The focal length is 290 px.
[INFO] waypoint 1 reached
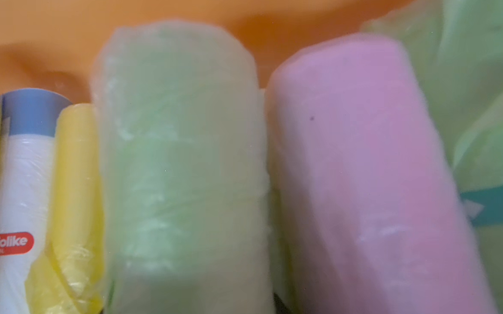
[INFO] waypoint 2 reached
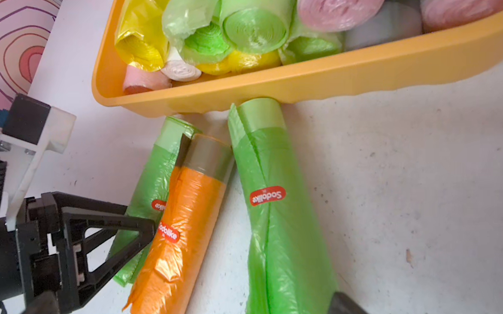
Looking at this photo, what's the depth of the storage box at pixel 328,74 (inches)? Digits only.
7.1
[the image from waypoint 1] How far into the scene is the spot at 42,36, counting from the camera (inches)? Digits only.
6.2
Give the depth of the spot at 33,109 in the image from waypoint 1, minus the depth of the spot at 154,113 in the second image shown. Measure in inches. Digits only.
-5.8
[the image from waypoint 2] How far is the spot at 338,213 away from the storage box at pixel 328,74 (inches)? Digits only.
3.6
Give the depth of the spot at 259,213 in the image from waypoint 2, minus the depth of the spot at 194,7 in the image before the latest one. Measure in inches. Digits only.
1.6
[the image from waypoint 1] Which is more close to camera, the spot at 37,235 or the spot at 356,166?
spot at 356,166
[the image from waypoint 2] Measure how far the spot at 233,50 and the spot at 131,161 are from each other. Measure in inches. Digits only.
7.3
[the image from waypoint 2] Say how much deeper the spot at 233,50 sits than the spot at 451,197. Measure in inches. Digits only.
1.7
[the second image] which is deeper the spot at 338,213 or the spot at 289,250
spot at 338,213
